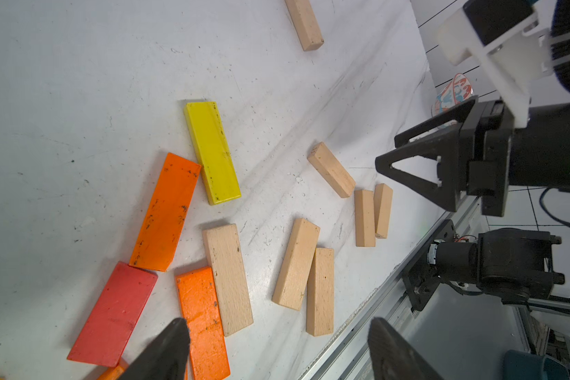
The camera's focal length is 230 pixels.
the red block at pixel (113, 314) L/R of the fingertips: Left.
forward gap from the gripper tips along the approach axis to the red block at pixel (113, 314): 0.048 metres.
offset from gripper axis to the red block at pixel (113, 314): 0.112 metres to the left and 0.054 metres down.
